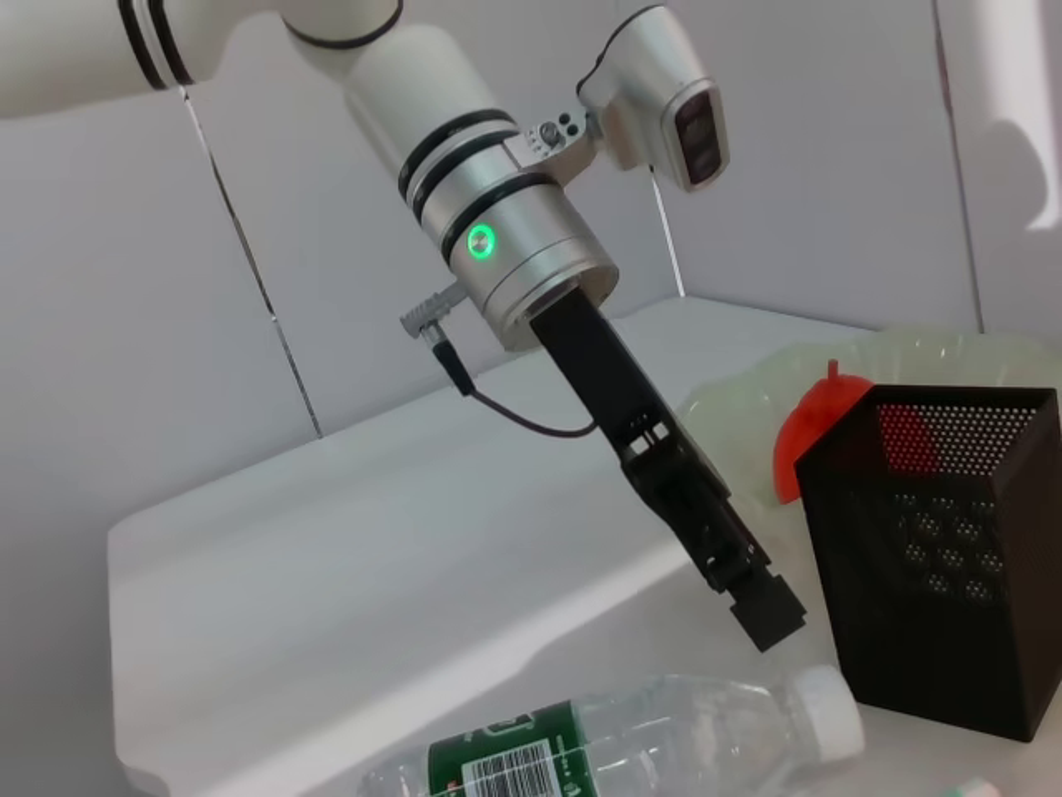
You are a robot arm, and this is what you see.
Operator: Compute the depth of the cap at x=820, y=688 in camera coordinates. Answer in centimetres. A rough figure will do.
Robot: 36 centimetres.
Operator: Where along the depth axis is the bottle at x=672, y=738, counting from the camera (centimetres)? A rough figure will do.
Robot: I'd say 35 centimetres.
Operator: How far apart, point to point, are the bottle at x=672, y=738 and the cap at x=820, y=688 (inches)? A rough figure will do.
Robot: Around 2 inches, point to point.
